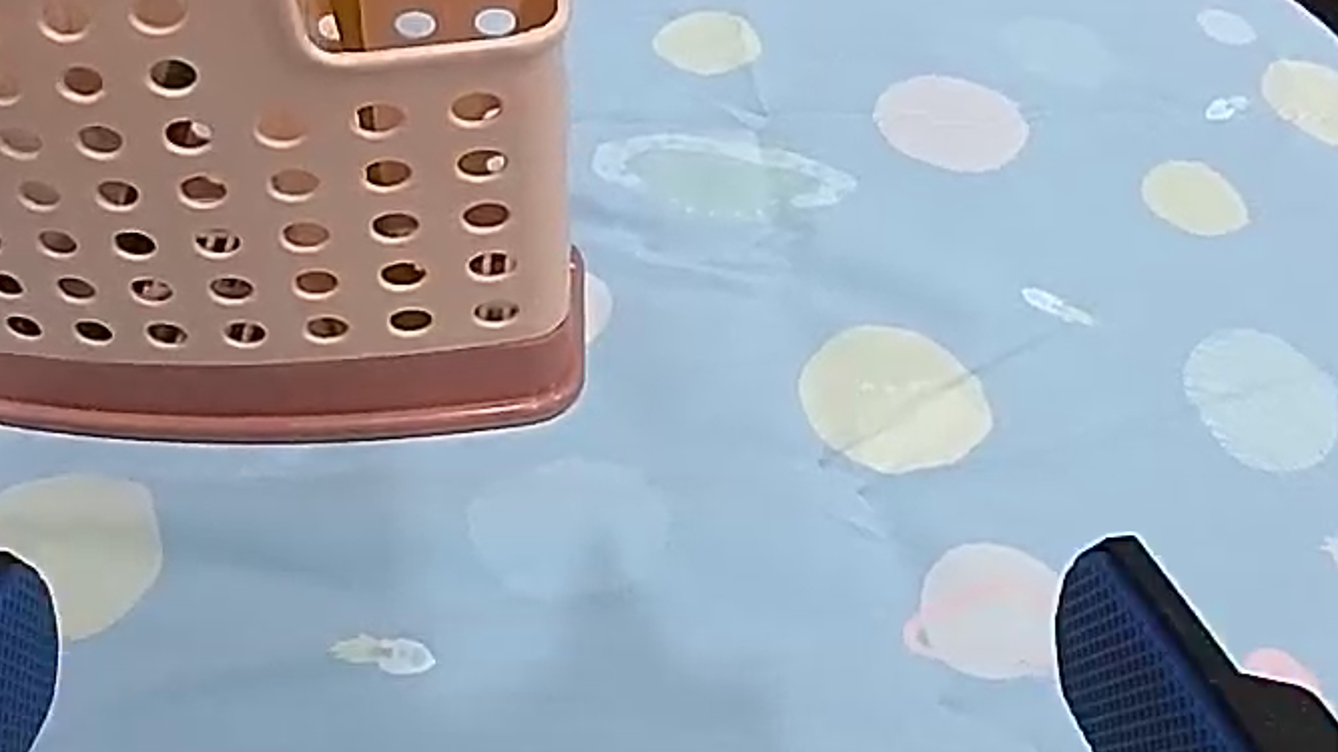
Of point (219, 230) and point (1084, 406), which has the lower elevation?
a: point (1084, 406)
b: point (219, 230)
a
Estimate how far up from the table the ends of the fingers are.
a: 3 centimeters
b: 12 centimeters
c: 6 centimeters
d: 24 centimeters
b
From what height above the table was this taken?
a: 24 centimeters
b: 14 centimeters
a
